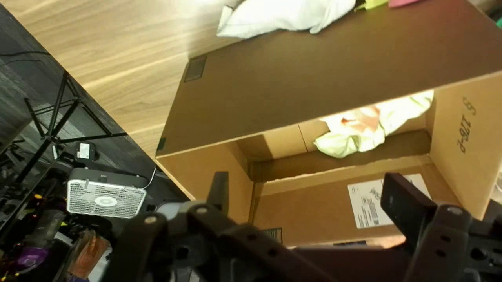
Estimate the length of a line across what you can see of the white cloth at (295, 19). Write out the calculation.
Actual span ≈ 20.4 cm
Edges: (220, 19), (337, 19)
Span in pixels = 337 - 220 = 117 px
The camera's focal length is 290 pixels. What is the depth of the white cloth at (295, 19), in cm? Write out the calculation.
Depth = focal length * actual span / span in pixels = 290 * 20.4 / 117 = 50.6 cm
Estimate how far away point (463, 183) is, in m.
0.517
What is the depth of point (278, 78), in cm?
44.0
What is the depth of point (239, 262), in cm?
8.7
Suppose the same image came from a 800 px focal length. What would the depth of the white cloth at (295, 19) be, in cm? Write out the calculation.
Depth = focal length * actual span / span in pixels = 800 * 20.4 / 117 = 139.5 cm
